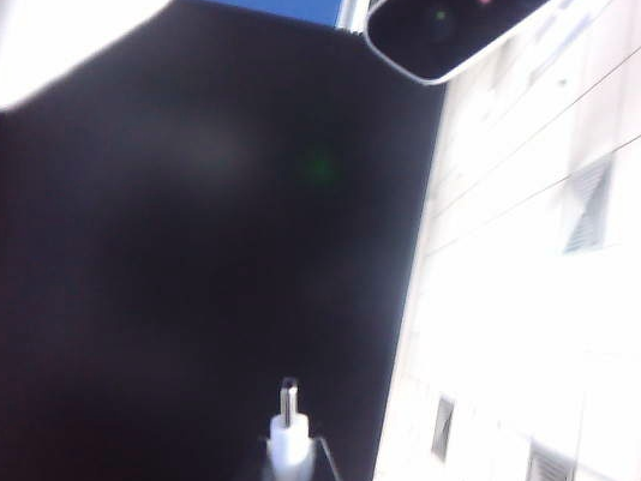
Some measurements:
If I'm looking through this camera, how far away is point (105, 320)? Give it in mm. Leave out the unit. 427
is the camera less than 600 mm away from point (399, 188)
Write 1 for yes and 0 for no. 1
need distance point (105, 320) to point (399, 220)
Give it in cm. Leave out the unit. 24.4
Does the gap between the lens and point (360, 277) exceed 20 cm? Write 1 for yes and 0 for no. 1
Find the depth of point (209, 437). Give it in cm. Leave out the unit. 41.3
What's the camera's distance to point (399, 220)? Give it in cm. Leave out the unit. 45.1
